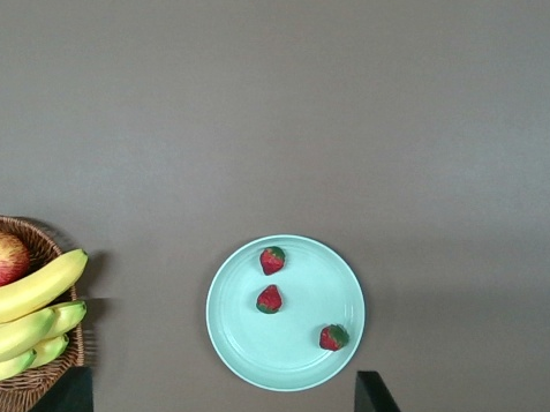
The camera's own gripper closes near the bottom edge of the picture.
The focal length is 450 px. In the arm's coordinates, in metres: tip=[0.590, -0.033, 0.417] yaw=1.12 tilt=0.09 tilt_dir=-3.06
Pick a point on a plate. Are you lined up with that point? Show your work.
Plate: pixel (273, 351)
Spot straight below the gripper: (260, 271)
Error right in the image ≈ 0.015 m
Error up in the image ≈ -0.104 m
Image right, in the arm's axes = (cos(yaw), sin(yaw)) = (cos(1.12), sin(1.12)) = (0.436, 0.900)
Image up, in the arm's axes = (-sin(yaw), cos(yaw)) = (-0.900, 0.436)
Move = error right × image right + error up × image up = 0.015 × (0.436, 0.900) + (-0.104) × (-0.900, 0.436) = (0.100, -0.032) m
Goal = tip + move = (0.590, -0.033) + (0.100, -0.032) = (0.690, -0.065) m
Distance to move = √(0.100² + (-0.032)²) = 0.105 m
Lined up (within 0.02 m)? 0.105 ≥ 0.02, so no
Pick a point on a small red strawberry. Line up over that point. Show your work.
Small red strawberry: pixel (334, 337)
Spot straight below the gripper: (260, 271)
Error right in the image ≈ 0.091 m
Error up in the image ≈ -0.080 m
Image right, in the arm's axes = (cos(yaw), sin(yaw)) = (cos(1.12), sin(1.12)) = (0.436, 0.900)
Image up, in the arm's axes = (-sin(yaw), cos(yaw)) = (-0.900, 0.436)
Move = error right × image right + error up × image up = 0.091 × (0.436, 0.900) + (-0.080) × (-0.900, 0.436) = (0.112, 0.047) m
Goal = tip + move = (0.590, -0.033) + (0.112, 0.047) = (0.702, 0.014) m
Distance to move = √(0.112² + 0.047²) = 0.121 m
Lined up to begin with (within 0.02 m)? 0.121 ≥ 0.02, so no
